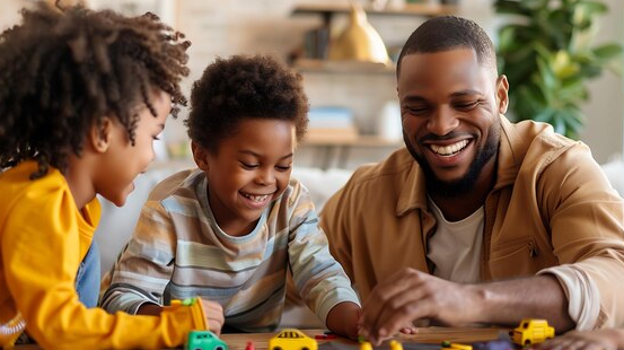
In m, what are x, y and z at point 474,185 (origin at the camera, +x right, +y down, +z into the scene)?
(0.38, 0.03, 1.98)

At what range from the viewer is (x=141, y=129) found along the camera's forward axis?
1.38 metres

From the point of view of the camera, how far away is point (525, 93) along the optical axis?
203 inches

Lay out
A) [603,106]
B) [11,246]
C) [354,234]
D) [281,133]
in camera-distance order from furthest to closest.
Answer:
[603,106], [354,234], [281,133], [11,246]

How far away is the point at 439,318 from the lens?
1308 millimetres

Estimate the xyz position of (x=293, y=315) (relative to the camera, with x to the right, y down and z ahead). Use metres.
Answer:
(-0.05, 0.41, 2.45)

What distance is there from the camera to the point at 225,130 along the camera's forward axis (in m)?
1.70

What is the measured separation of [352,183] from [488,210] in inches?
16.9

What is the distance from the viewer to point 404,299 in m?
1.28

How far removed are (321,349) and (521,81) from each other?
4.26m

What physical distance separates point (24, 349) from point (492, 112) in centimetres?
112

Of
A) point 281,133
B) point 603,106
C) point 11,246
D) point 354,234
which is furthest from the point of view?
point 603,106

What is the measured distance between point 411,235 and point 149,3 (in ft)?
13.8

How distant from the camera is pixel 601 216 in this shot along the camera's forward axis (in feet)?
5.42

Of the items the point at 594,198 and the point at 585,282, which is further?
the point at 594,198

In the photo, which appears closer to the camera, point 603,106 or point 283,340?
point 283,340

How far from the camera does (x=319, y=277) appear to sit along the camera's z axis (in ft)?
5.56

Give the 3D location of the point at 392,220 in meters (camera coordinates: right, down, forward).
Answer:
(0.20, 0.11, 2.08)

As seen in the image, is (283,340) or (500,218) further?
(500,218)

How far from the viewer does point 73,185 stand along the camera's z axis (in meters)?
1.36

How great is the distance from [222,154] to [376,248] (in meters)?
0.59

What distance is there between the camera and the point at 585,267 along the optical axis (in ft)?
4.84

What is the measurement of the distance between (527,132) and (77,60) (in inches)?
45.1
